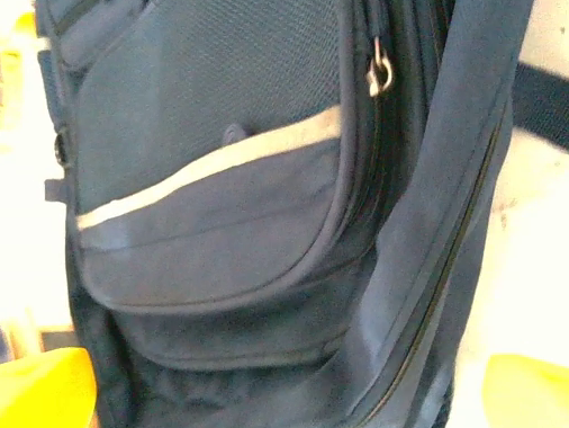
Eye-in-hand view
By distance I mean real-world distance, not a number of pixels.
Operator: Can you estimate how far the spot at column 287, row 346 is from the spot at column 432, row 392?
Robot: About 59 millimetres.
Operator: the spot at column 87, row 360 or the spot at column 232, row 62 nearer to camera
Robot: The spot at column 87, row 360.
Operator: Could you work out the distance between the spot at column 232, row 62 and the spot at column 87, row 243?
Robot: About 164 millimetres.
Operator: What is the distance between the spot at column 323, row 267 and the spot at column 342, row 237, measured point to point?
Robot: About 14 millimetres.
